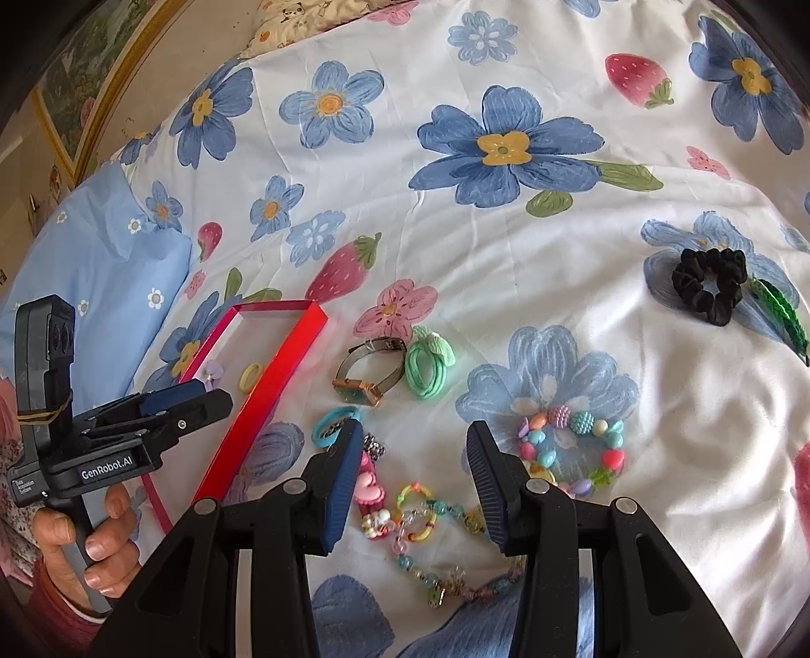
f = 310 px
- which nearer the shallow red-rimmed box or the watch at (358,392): the watch
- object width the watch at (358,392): 6.6 centimeters
